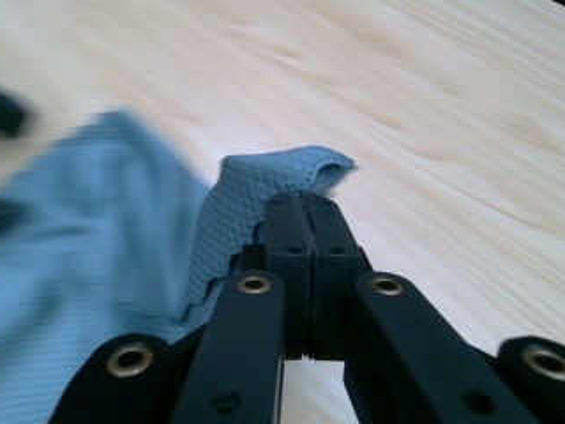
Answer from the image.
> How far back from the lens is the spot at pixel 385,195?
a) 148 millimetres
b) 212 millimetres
b)
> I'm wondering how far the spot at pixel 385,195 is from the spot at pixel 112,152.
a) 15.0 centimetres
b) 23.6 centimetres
a)
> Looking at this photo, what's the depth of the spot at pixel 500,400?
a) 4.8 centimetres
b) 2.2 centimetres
a)
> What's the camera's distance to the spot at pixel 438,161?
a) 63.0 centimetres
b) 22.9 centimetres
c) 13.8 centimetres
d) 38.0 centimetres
b)
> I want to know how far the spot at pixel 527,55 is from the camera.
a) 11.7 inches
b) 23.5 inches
a)
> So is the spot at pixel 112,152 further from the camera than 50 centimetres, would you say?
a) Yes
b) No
b)
